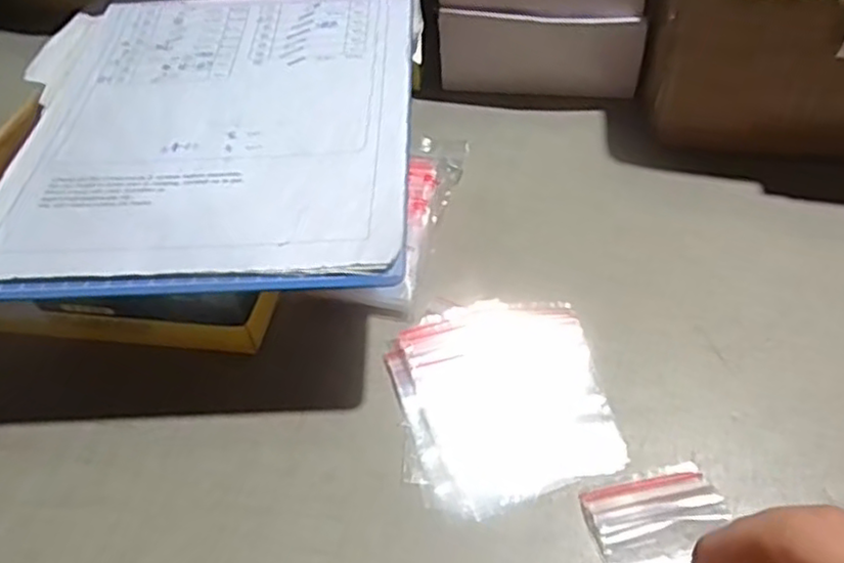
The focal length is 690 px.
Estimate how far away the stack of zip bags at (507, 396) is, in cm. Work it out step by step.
Endpoints: (409, 467), (607, 400)
Actual size ≈ 11.0 cm
Apparent size = √((607 - 409)² + (467 - 400)²) = 209 px
Depth = focal length × actual size / apparent size = 690 × 11.0 / 209 = 36.3 cm
